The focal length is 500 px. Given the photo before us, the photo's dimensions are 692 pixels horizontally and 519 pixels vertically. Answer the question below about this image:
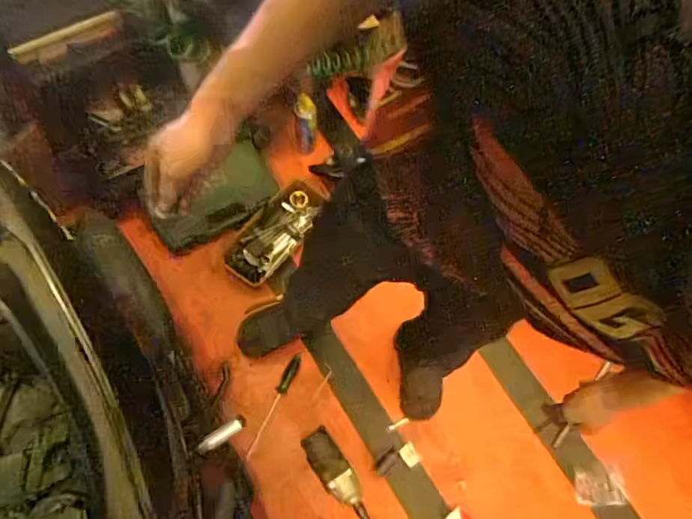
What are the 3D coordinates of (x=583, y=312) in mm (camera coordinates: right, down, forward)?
(143, 32, 301)

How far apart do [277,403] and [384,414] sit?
11.29 inches

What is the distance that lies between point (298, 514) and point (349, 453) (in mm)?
193

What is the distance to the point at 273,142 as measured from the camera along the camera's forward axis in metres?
1.46

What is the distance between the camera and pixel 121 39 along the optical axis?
1070 mm

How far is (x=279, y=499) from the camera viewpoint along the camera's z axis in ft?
3.83

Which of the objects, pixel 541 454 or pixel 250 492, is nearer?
pixel 250 492

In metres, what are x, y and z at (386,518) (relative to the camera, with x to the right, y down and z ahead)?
(0.100, 0.636, 1.227)

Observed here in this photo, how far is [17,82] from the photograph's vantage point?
1.25 metres

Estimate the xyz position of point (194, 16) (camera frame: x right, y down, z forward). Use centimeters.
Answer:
(-32.2, -51.6, 105.9)

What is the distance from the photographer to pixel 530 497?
4.182 ft

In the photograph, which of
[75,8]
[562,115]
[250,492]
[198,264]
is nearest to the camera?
[562,115]

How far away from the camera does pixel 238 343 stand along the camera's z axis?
1352mm

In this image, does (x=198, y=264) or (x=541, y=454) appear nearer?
(x=541, y=454)

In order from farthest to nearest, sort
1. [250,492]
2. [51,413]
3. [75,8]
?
[250,492], [75,8], [51,413]

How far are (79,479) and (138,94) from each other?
108.8 cm

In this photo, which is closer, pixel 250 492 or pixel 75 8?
pixel 75 8

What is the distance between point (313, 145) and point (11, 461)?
1.10 m

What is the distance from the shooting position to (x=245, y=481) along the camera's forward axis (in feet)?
3.85

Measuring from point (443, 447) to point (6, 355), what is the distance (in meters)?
1.01

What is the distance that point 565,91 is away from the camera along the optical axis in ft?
0.68

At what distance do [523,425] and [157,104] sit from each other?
1379 millimetres

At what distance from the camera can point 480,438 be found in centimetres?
132.2
